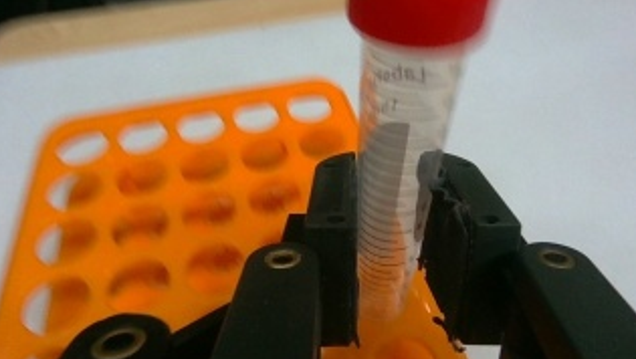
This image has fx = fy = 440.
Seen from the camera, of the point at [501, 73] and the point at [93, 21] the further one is the point at [93, 21].
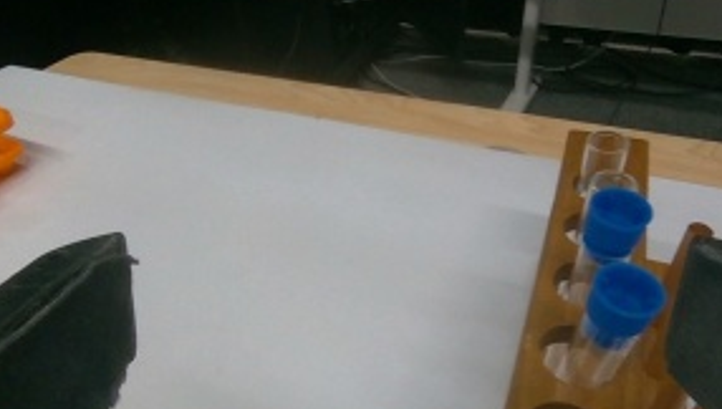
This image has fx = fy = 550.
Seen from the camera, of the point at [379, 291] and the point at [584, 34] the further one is the point at [584, 34].
